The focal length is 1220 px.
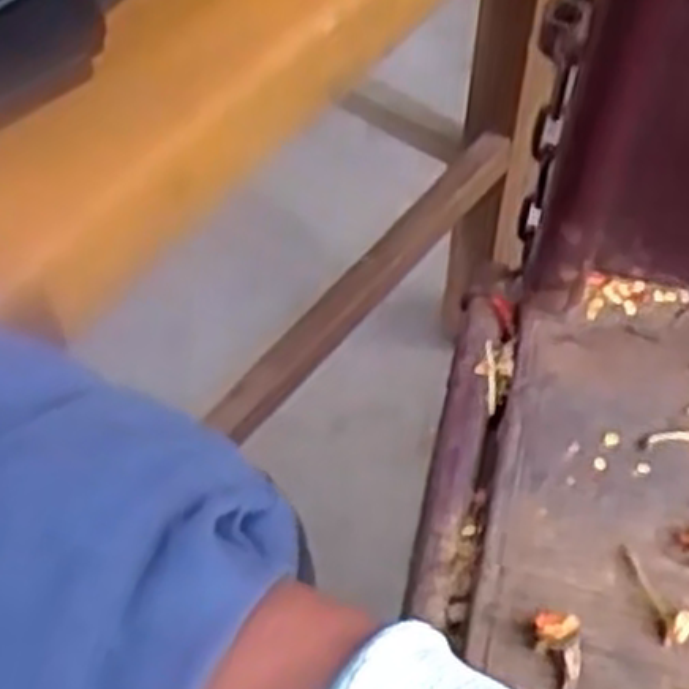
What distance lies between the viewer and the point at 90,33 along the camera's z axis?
442 millimetres

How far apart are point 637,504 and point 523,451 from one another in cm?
3.8

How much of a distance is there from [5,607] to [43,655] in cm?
1.4

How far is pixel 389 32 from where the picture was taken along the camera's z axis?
0.49m

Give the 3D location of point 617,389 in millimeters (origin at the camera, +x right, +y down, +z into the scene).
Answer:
(86, 14, 386)

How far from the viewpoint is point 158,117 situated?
1.417 feet

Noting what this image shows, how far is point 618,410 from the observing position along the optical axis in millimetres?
381

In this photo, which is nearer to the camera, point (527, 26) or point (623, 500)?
point (623, 500)

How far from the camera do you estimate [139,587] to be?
25.4 cm

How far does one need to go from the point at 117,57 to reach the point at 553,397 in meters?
0.20

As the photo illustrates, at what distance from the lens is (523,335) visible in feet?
1.31

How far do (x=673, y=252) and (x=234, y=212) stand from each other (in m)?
0.54

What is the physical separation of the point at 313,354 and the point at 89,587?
1.257 ft

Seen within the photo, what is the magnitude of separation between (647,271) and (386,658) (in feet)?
0.70

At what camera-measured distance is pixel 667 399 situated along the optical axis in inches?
15.09

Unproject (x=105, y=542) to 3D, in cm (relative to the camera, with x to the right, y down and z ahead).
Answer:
(-5.2, 4.3, 26.2)

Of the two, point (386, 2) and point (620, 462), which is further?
point (386, 2)

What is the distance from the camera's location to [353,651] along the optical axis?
0.23 metres

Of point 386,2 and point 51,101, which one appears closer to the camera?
point 51,101

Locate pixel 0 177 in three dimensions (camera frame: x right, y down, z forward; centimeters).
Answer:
(-12.0, -5.8, 42.9)

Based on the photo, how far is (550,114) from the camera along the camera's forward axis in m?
0.36

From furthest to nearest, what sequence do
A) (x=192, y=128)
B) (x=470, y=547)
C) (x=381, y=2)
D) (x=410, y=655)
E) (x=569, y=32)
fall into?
(x=381, y=2) > (x=192, y=128) > (x=470, y=547) > (x=569, y=32) > (x=410, y=655)

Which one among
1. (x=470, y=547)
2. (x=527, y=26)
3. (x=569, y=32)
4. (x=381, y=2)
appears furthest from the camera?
(x=527, y=26)
